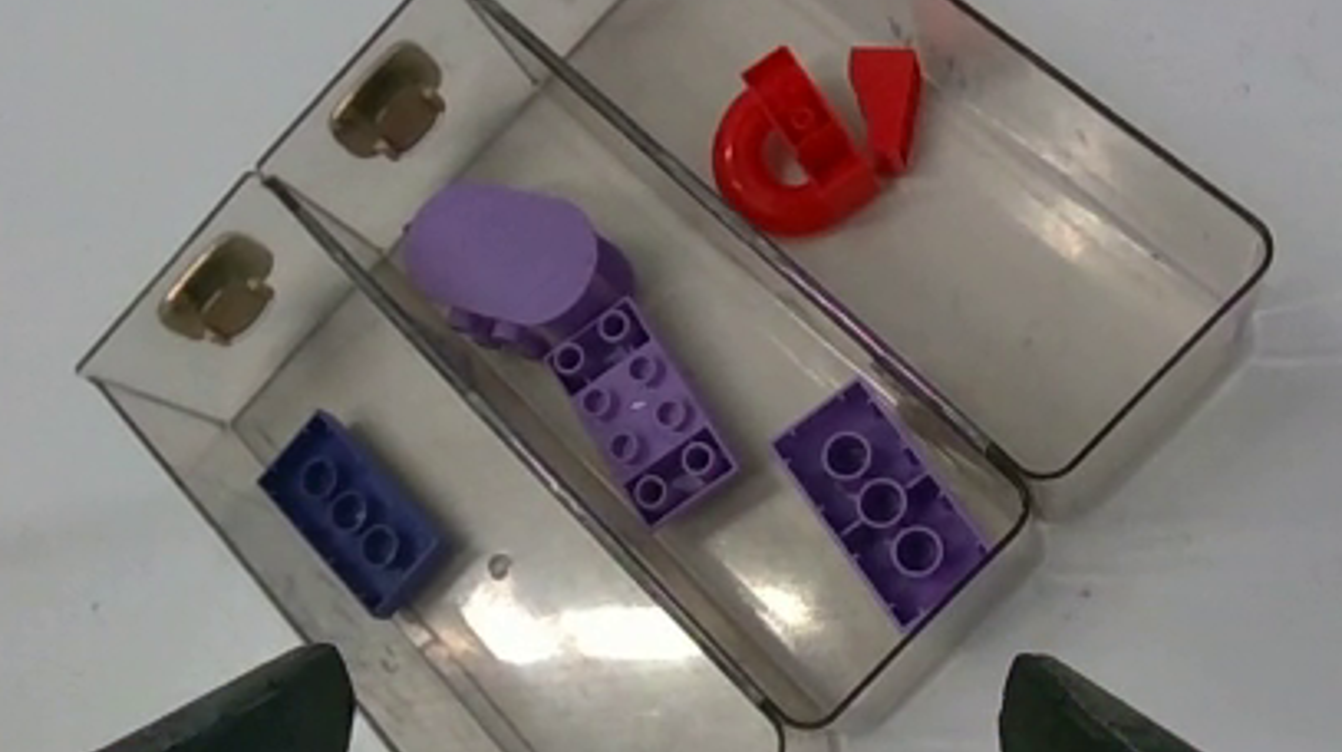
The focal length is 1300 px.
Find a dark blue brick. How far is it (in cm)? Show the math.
Location: (351, 509)
Edge pixels: (316, 550), (396, 476)
Apparent size = sqrt((396 - 316)^2 + (550 - 476)^2) = 109 px
Physical size ≈ 3.4 cm
Distance = focal length * physical size / apparent size = 1300 * 3.4 / 109 = 40.6 cm
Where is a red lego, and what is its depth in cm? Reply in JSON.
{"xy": [806, 140], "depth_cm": 36.7}
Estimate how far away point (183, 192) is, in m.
0.46
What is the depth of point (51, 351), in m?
0.46
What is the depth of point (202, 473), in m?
0.38
